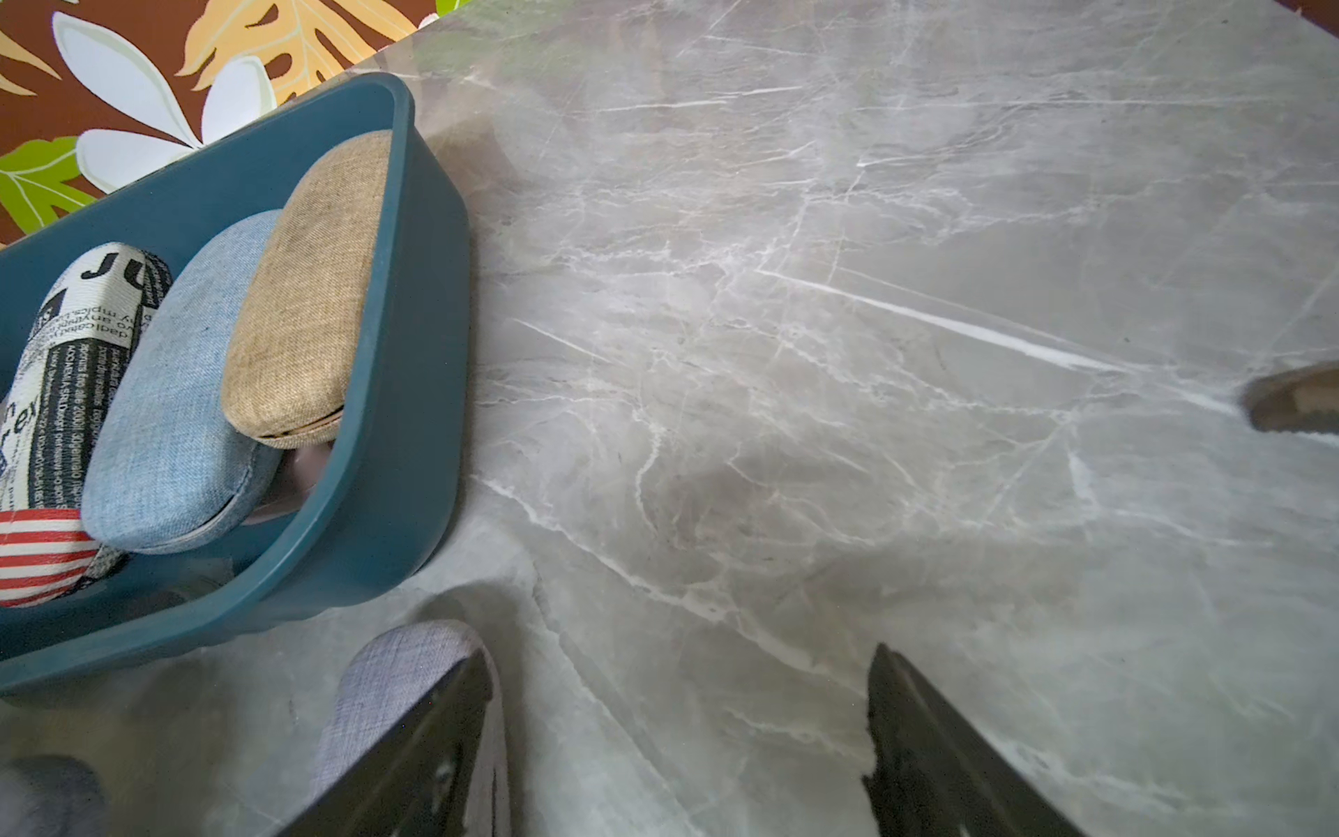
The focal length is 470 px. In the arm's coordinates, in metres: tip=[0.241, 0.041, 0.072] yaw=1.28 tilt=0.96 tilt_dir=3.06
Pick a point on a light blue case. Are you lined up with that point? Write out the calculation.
Light blue case: pixel (178, 475)
Spot straight below the gripper: (729, 680)
Error right in the picture ≈ -0.179 m
Error up in the picture ≈ 0.059 m
Picture right, in the arm's axes = (cos(yaw), sin(yaw)) = (cos(1.28), sin(1.28)) = (0.287, 0.958)
Picture up, in the arm's axes = (-sin(yaw), cos(yaw)) = (-0.958, 0.287)
Move = error right · picture right + error up · picture up = -0.179 · (0.287, 0.958) + 0.059 · (-0.958, 0.287) = (-0.108, -0.155) m
Goal = tip + move = (0.241, 0.041) + (-0.108, -0.155) = (0.133, -0.114) m
Distance to move = √((-0.108)² + (-0.155)²) = 0.189 m
Lined up (within 0.02 m)? 0.189 ≥ 0.02, so no
